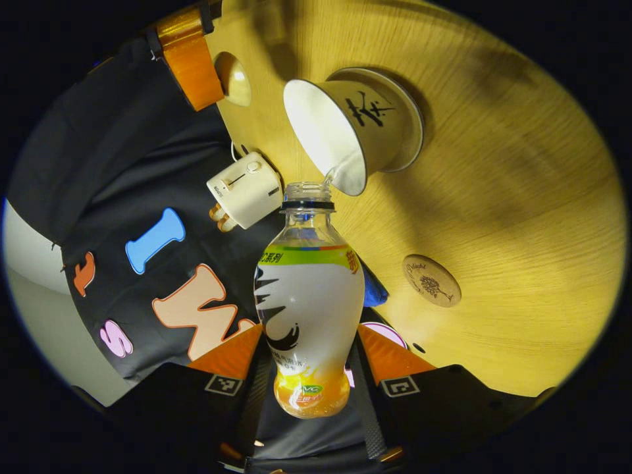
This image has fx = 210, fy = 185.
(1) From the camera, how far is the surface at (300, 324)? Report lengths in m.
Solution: 0.088 m.
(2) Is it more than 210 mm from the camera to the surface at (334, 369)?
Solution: No.
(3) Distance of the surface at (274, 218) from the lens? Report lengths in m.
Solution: 0.669 m.
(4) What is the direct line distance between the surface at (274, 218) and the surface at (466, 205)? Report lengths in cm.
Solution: 59.9 cm.
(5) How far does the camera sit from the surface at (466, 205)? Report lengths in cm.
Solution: 12.2 cm.
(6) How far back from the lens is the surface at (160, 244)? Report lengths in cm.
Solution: 59.2 cm.
